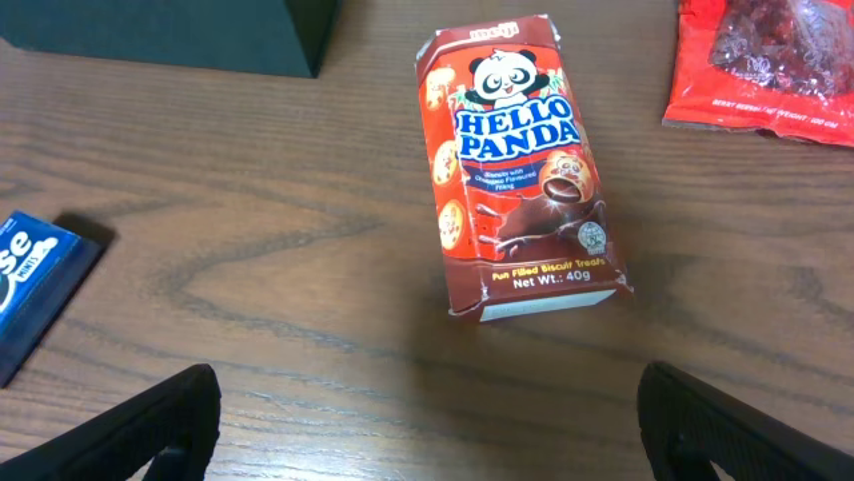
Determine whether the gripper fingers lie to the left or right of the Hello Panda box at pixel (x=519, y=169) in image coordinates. Left.
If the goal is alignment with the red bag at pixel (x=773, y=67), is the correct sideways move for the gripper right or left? Right.
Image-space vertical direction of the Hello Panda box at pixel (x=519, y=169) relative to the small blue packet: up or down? Up.
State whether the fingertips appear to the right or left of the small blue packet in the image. Right.
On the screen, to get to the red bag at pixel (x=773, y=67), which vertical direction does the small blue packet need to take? Up.
